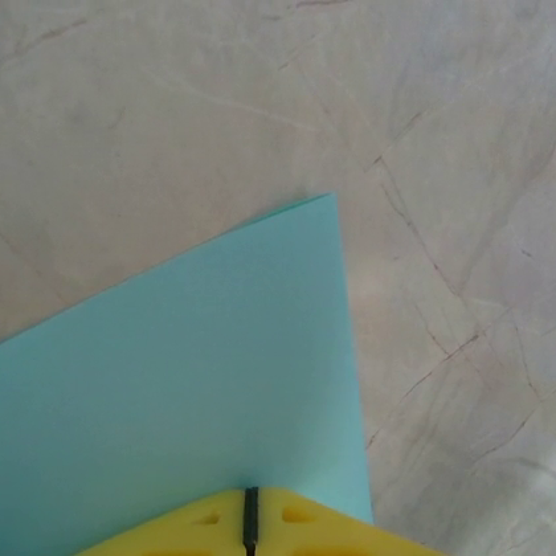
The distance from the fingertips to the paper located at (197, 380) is 3 cm.
